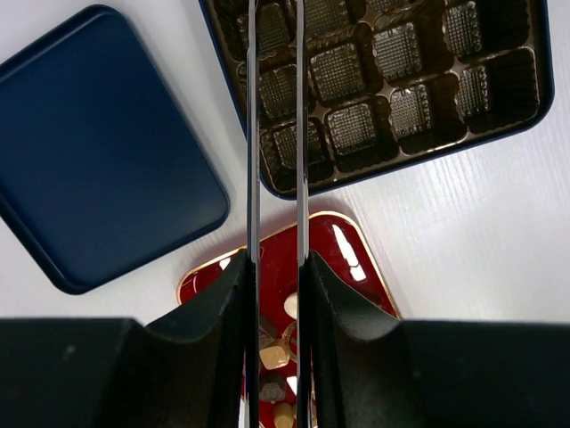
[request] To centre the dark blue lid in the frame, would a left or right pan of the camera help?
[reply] left
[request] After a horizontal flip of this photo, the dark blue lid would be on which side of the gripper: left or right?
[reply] right
